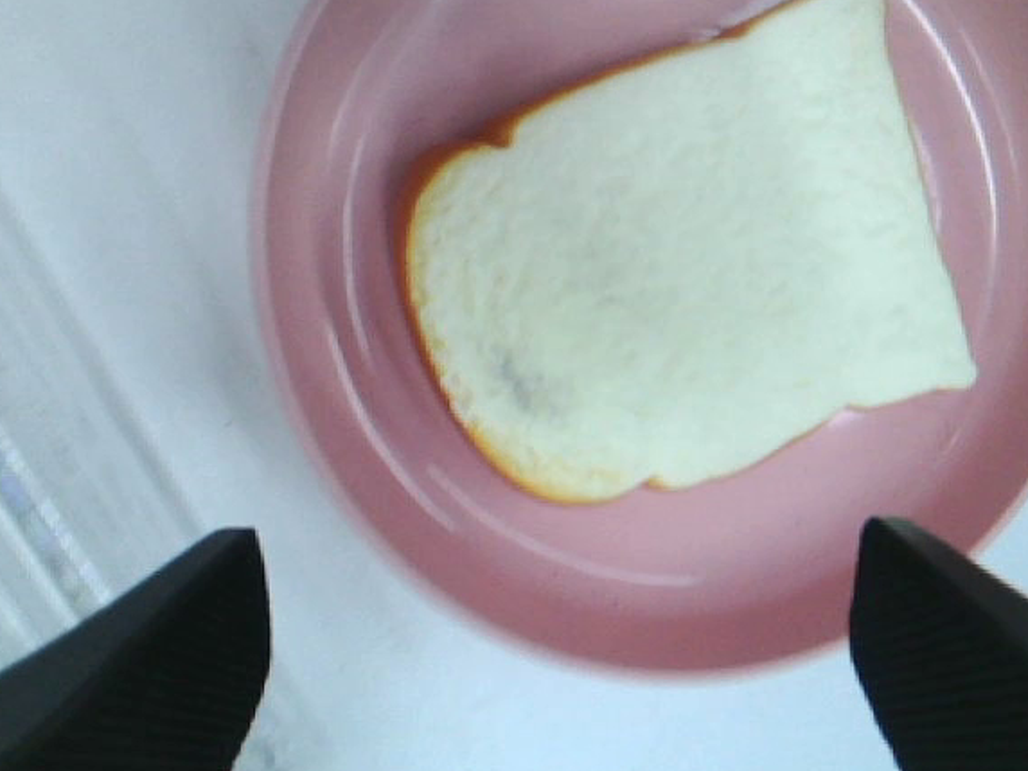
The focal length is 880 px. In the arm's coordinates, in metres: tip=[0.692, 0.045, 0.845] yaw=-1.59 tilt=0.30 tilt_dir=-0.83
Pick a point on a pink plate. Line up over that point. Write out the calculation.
Pink plate: at (728, 572)
Spot straight below the gripper: (470, 431)
Offset right in the picture ≈ 0.073 m
Offset up in the picture ≈ -0.045 m
Picture right, in the arm's axes = (cos(yaw), sin(yaw)) = (cos(-1.59), sin(-1.59)) = (-0.019, -1.000)
Picture up, in the arm's axes = (-sin(yaw), cos(yaw)) = (1.000, -0.019)
Move = offset right · picture right + offset up · picture up = 0.073 · (-0.019, -1.000) + (-0.045) · (1.000, -0.019) = (-0.046, -0.072) m
New position = tip + move = (0.692, 0.045) + (-0.046, -0.072) = (0.646, -0.027) m
Distance to move = √((-0.046)² + (-0.072)²) = 0.085 m
Lined up before the move (within 0.02 m)? 0.085 ≥ 0.02, so no
